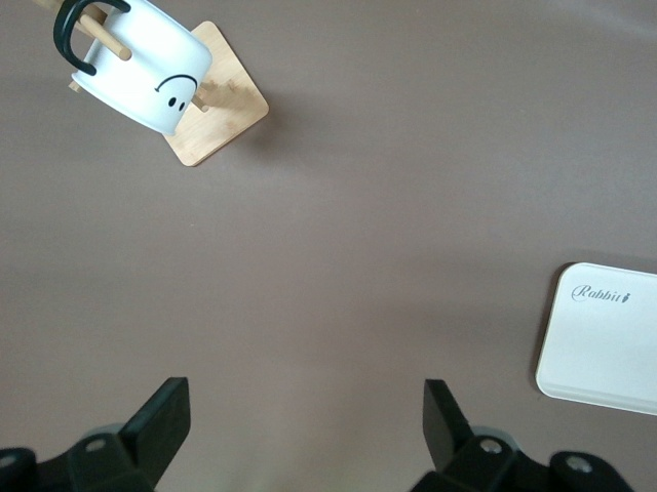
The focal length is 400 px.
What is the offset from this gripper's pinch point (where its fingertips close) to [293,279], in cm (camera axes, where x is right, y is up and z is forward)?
(-5.1, 1.6, 47.3)

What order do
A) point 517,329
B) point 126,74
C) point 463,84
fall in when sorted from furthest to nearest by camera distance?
point 517,329
point 463,84
point 126,74

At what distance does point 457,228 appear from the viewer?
2.016ft

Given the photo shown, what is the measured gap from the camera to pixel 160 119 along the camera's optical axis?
0.355m

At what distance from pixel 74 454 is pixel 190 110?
0.588 meters

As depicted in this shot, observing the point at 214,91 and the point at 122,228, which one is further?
the point at 122,228

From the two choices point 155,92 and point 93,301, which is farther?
point 93,301

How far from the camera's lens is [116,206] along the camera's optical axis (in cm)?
63.7

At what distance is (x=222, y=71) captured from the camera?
0.595 metres

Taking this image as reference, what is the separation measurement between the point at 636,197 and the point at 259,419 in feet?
2.272

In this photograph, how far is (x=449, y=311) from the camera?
0.631 meters

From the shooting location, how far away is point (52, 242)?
25.57 inches

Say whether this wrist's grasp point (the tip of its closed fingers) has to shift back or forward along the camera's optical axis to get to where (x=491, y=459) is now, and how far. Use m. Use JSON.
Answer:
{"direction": "back", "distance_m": 0.066}

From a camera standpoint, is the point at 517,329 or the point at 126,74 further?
the point at 517,329

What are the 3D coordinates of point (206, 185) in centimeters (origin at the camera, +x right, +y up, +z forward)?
(-19.7, 10.3, 62.6)

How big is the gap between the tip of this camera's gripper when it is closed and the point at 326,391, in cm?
52.2

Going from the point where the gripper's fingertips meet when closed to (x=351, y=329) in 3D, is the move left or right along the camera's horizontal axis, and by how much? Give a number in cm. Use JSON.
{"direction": "right", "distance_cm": 4.2}

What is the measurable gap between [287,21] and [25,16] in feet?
1.329

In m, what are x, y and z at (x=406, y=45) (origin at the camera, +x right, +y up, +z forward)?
(0.110, 0.304, 0.586)

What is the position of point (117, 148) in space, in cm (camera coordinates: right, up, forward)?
(-34.0, 16.2, 62.6)

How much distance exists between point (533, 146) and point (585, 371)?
14.39 inches

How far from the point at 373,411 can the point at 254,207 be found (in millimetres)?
387

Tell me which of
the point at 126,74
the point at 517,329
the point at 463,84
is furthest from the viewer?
the point at 517,329

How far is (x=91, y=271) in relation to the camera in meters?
0.652

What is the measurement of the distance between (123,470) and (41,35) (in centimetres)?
75.9

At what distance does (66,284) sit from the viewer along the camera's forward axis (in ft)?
2.156

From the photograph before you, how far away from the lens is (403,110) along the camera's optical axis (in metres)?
0.597
